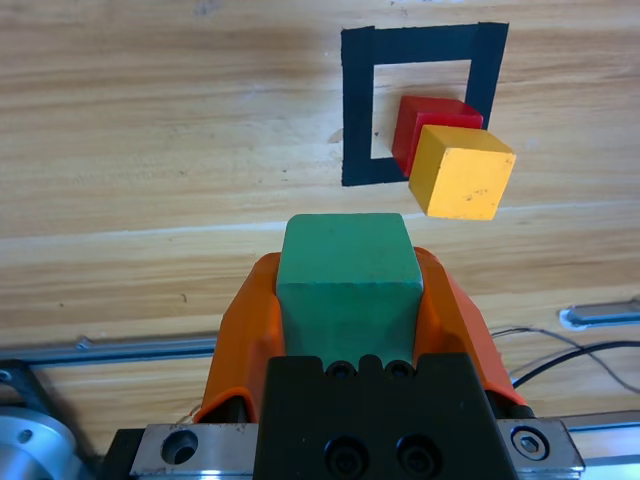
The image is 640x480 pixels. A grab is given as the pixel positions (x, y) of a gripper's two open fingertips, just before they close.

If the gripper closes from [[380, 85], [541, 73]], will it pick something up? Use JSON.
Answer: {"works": false, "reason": "misses"}

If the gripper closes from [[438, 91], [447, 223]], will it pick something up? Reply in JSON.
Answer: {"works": true}

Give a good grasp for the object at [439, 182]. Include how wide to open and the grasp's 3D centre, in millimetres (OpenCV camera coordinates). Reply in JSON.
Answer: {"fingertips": [[384, 154], [516, 162]], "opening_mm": 82, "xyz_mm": [78, -50, 231]}

